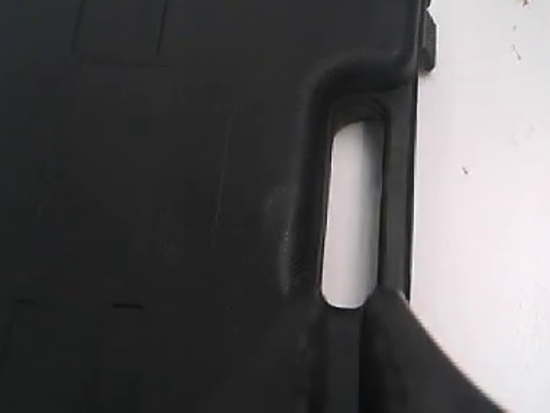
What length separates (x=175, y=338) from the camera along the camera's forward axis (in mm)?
280

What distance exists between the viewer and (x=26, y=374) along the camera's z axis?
0.28 metres

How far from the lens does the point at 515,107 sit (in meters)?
0.35

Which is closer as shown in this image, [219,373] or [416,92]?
[219,373]

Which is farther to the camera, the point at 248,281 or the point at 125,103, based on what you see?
the point at 125,103

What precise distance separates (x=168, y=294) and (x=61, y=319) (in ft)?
0.14

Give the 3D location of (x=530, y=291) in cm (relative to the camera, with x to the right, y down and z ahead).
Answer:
(11.6, 3.9, 31.9)

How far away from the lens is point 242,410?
7.9 centimetres

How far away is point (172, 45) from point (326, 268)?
0.407 ft

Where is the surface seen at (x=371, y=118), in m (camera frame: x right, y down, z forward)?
(0.046, -0.042, 0.337)

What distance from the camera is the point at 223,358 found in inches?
10.80

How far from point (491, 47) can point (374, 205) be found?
0.11 m

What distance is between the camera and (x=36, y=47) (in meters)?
0.33

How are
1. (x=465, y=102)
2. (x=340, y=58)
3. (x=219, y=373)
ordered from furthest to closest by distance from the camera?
(x=465, y=102), (x=340, y=58), (x=219, y=373)

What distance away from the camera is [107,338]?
0.931ft

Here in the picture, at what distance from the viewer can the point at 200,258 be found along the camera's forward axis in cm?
28.8

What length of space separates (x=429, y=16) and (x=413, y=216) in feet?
0.36

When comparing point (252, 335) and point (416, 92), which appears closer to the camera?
point (252, 335)

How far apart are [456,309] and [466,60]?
0.13 meters

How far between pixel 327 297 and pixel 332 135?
0.08 metres

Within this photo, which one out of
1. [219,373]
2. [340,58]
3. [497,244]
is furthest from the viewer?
[497,244]

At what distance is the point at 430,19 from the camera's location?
35.5 cm

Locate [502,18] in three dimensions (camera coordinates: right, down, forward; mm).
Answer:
(120, -99, 366)
